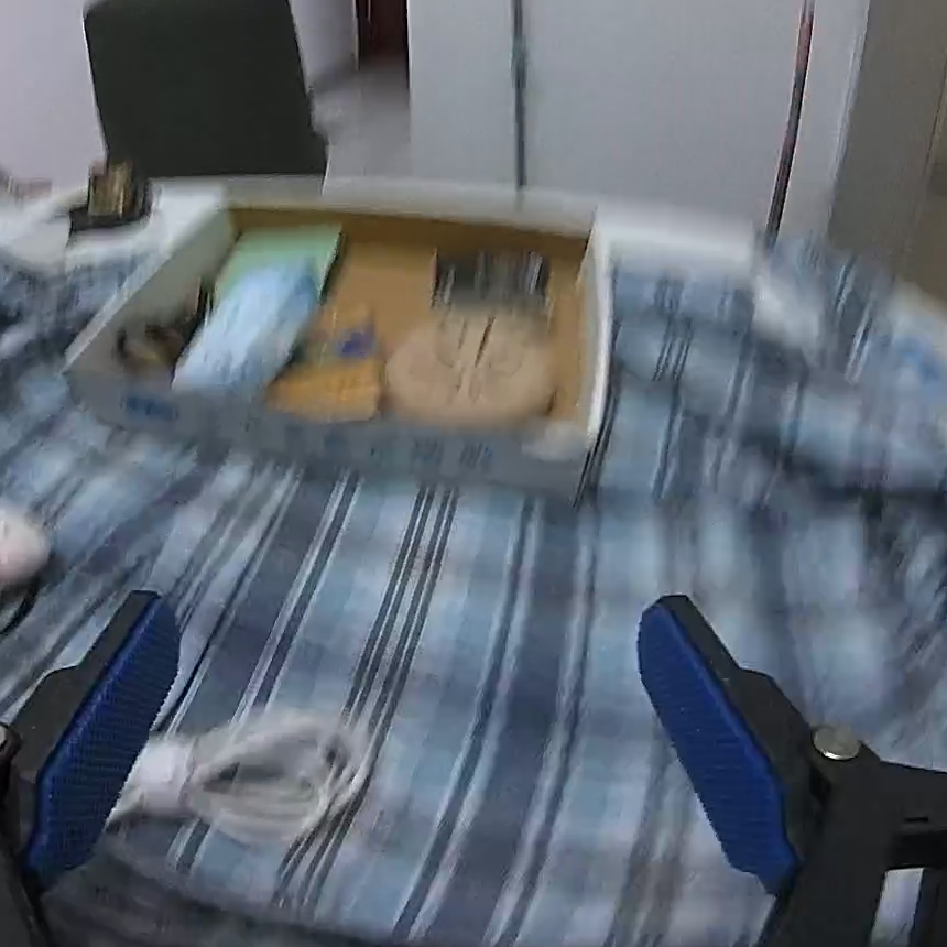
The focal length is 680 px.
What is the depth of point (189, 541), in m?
0.264
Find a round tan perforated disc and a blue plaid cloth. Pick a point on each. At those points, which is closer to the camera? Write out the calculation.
Round tan perforated disc: at (461, 371), depth ≈ 31.0 cm
Blue plaid cloth: at (529, 842), depth ≈ 17.2 cm
Depths: 17.2 < 31.0
Answer: blue plaid cloth
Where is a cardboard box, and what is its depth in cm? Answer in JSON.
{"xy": [394, 237], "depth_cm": 40.8}
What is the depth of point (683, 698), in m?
0.092
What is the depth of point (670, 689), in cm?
9.7
